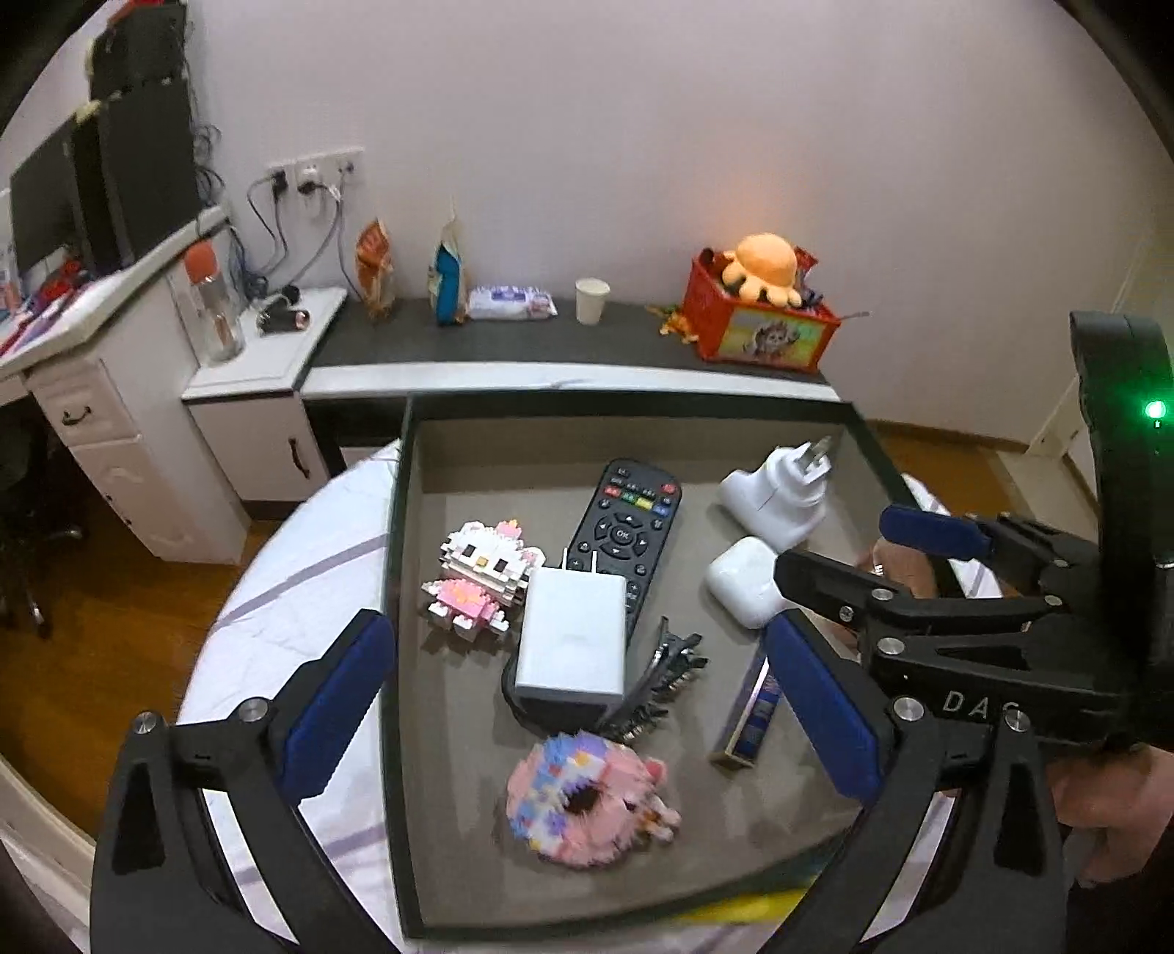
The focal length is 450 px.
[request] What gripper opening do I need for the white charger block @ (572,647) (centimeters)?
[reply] 3.9 centimeters.
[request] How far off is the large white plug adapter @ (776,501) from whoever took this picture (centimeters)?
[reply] 22.9 centimeters.
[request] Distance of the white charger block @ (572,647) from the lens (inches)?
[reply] 6.3 inches.
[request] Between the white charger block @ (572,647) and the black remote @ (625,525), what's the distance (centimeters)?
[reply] 8.4 centimeters.
